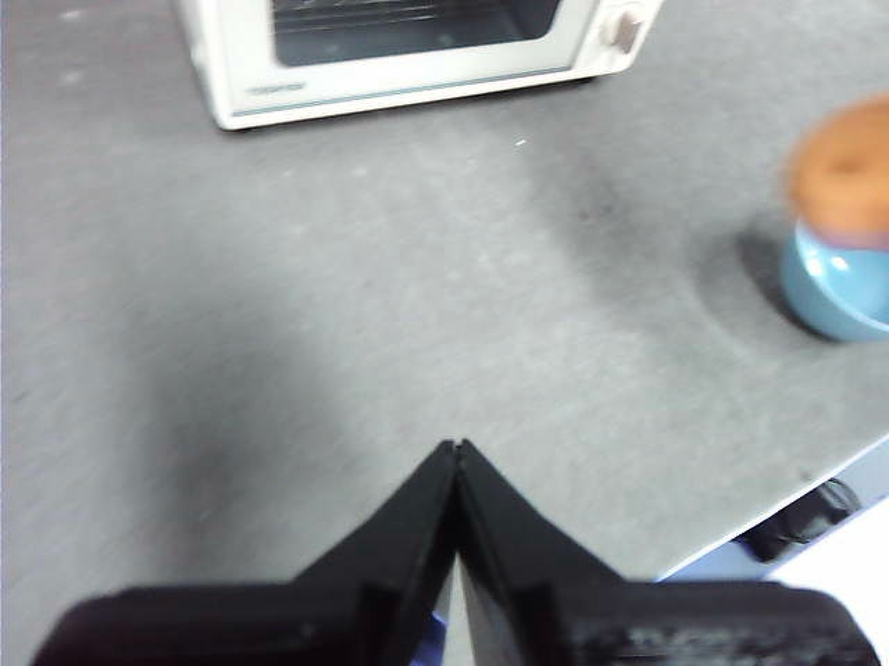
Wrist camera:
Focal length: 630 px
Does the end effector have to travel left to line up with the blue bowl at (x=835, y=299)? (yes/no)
no
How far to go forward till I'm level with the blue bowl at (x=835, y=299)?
32.7 cm
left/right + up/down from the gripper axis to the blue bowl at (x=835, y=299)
27.0 cm to the right / 6.4 cm down
